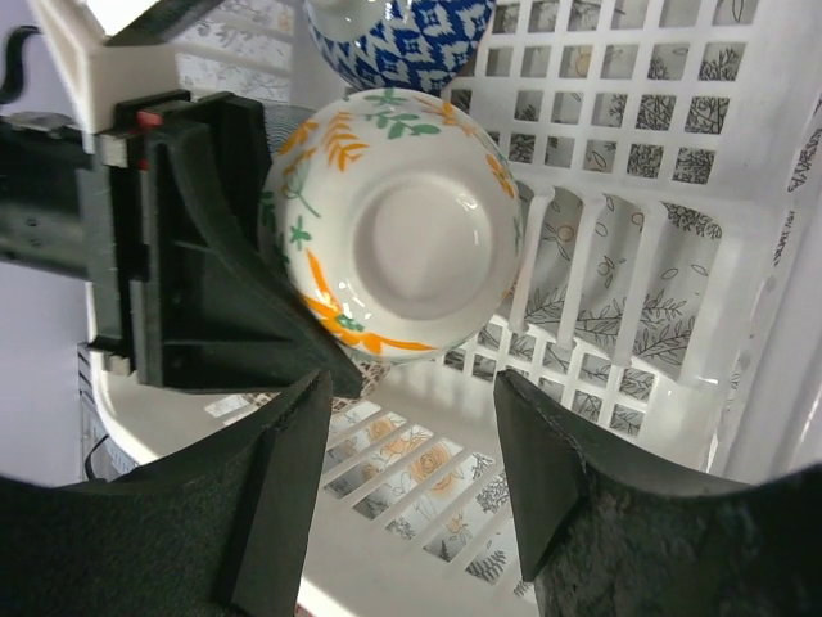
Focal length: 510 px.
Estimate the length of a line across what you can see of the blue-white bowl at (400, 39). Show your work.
Real size ≈ 8.3 cm
Edges: (317, 48), (477, 48)
Size in the image = 477 − 317 = 160 px
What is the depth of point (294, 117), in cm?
25.9
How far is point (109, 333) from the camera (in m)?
0.187
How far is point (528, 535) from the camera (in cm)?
10.9
